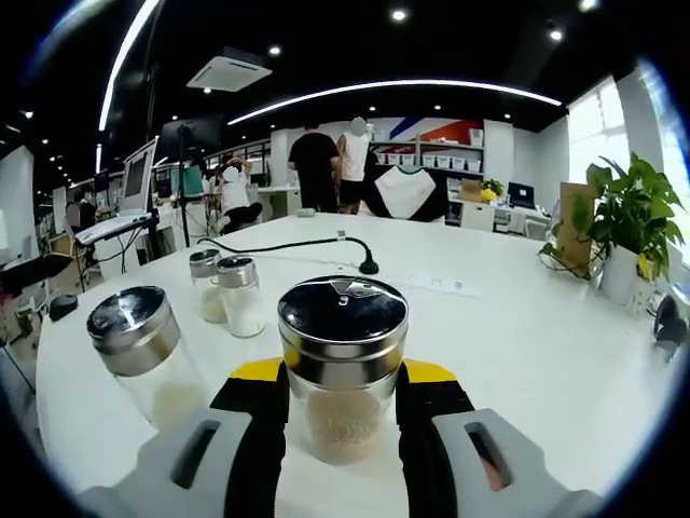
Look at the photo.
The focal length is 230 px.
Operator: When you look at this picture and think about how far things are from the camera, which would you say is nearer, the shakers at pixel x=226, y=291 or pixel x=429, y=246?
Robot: the shakers at pixel x=226, y=291
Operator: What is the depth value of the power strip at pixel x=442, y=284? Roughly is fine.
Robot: 365 mm
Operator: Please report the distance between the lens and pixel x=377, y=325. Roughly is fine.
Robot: 77 mm
